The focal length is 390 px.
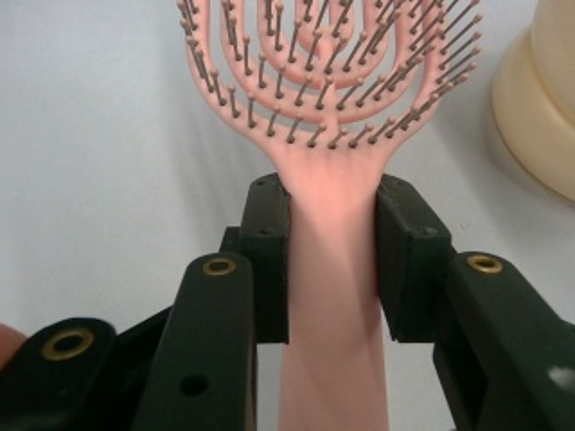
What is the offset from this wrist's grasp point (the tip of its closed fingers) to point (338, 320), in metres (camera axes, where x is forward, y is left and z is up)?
(-0.019, 0.000, -0.019)

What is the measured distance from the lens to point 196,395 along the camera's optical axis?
51mm

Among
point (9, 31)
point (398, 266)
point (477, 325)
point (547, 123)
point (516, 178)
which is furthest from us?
point (9, 31)

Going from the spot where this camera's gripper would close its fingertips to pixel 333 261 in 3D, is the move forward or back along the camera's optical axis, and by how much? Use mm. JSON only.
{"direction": "back", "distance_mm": 17}

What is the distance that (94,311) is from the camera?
14.5cm

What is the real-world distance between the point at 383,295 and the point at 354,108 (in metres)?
0.046

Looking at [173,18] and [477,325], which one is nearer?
[477,325]

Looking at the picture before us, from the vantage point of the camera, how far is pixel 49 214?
16.0 centimetres

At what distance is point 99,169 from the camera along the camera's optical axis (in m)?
0.169

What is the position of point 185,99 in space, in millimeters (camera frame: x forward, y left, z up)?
(184, 47, 54)

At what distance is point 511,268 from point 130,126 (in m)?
0.163

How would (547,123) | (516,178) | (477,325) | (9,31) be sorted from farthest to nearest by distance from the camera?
(9,31) > (516,178) > (547,123) > (477,325)

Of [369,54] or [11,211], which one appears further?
[11,211]

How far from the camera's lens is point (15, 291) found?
14.7 cm

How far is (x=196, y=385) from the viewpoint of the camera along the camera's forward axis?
0.051 metres

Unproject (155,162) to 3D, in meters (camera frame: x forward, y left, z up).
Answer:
(0.170, 0.057, 0.023)

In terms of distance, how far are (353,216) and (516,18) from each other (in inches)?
7.53

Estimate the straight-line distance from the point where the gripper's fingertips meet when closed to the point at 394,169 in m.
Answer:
0.073

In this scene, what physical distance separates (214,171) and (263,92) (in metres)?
0.083

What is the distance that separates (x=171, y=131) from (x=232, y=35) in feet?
0.324

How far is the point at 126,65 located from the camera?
192 millimetres

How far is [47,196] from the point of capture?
0.535ft

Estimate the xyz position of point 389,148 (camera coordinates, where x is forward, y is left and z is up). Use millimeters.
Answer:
(102, -27, 18)

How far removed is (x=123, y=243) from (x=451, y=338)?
0.417ft

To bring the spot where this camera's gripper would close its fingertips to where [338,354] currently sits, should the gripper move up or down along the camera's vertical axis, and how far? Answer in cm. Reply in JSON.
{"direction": "down", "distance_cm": 2.6}

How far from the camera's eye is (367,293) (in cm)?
9.5

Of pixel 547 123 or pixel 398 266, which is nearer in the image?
pixel 398 266
